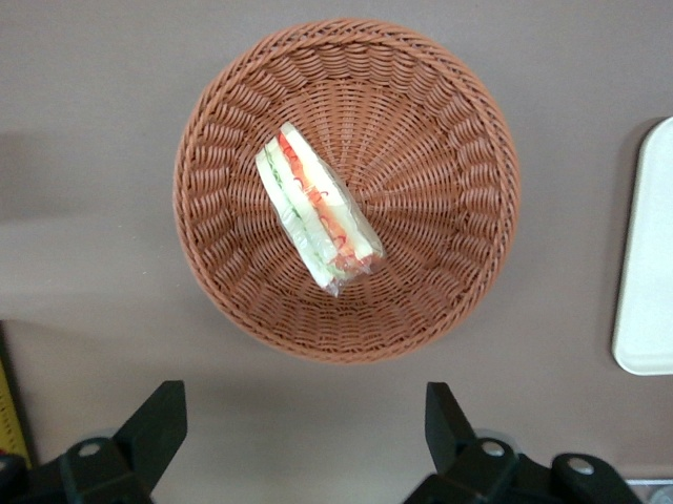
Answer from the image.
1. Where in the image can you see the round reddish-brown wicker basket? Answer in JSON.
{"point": [442, 135]}
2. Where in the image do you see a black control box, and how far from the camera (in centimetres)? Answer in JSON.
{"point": null, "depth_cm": null}
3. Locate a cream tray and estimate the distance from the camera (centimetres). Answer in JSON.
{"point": [648, 273], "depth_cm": 41.2}
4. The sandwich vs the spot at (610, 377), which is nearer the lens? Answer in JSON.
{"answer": "sandwich"}
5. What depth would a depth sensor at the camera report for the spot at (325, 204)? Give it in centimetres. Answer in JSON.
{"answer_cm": 30.3}
